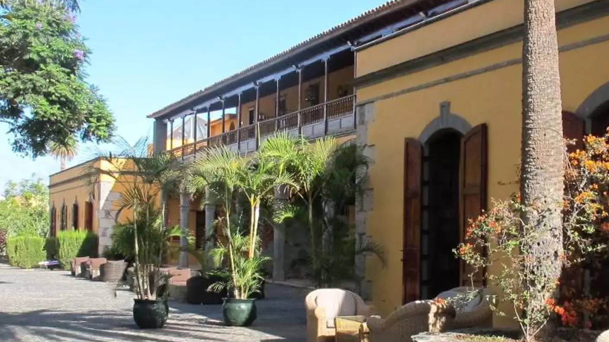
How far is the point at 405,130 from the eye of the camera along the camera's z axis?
15.4 meters

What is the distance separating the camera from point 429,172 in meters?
14.8

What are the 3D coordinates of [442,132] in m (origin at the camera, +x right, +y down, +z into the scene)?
(2.04, -0.57, 14.38)

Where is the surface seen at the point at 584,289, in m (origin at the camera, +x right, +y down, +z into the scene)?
(2.98, 1.26, 10.06)

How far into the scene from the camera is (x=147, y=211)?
14839 mm

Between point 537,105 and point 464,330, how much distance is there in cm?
281

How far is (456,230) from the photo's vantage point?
14512mm

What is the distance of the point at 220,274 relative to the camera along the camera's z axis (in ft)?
52.0

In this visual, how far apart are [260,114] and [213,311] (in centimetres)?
1605

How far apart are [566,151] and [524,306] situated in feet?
6.04

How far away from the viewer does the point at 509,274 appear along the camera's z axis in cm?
1013

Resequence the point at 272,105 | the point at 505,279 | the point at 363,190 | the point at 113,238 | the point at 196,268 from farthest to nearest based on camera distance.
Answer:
the point at 272,105, the point at 196,268, the point at 113,238, the point at 363,190, the point at 505,279

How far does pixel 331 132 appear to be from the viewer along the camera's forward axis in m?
23.5

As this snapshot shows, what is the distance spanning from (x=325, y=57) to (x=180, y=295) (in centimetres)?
681

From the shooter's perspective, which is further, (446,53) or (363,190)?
(363,190)

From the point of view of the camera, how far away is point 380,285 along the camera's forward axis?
15829mm

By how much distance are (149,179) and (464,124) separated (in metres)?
4.80

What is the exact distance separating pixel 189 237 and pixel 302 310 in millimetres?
2830

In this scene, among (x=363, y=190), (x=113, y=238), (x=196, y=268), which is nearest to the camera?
(x=363, y=190)

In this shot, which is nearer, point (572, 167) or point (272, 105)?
point (572, 167)

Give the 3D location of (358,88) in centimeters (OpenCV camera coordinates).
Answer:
(96, -144, 1709)

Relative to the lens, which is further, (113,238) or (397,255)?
(113,238)

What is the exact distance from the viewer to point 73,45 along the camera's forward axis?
83.7 ft
